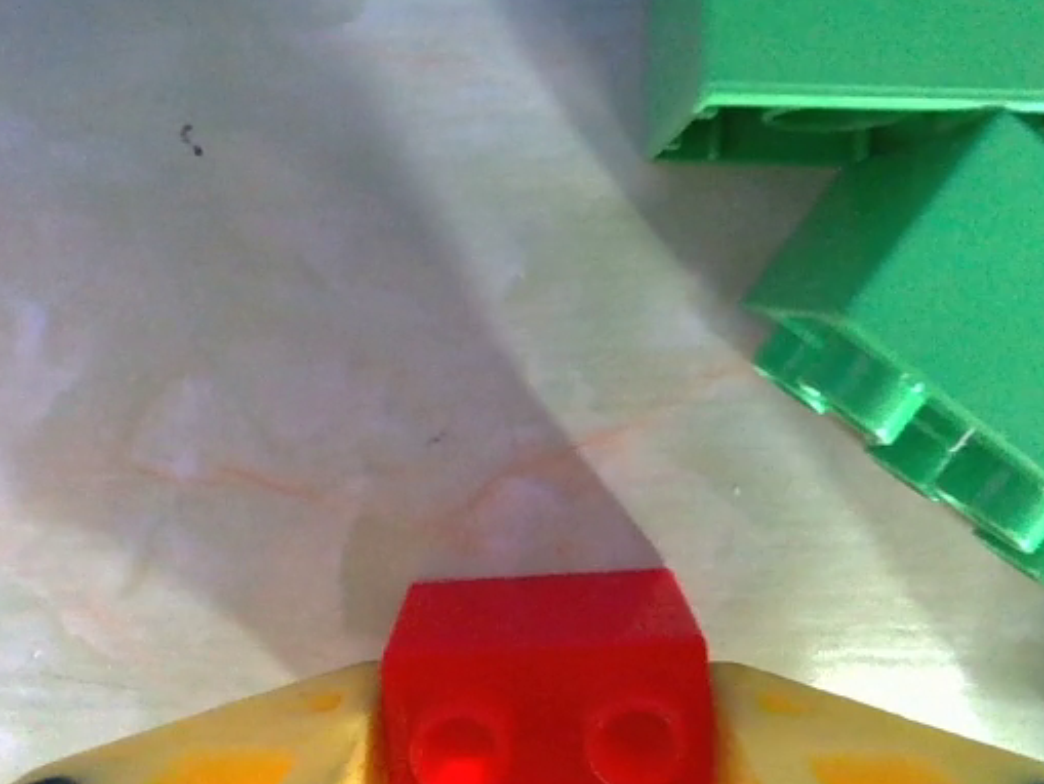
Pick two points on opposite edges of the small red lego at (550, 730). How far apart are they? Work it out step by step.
True size: about 3.1 cm
Edges: (384, 730), (712, 730)
Apparent size = 712 - 384 = 328 px
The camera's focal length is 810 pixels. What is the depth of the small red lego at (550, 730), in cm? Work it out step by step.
Depth = focal length * true size / apparent size = 810 * 3.1 / 328 = 7.7 cm
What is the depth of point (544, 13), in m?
0.086
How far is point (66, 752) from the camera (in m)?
0.098
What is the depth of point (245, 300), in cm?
9.1
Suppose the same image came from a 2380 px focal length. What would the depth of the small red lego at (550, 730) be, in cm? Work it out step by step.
Depth = focal length * true size / apparent size = 2380 * 3.1 / 328 = 22.5 cm
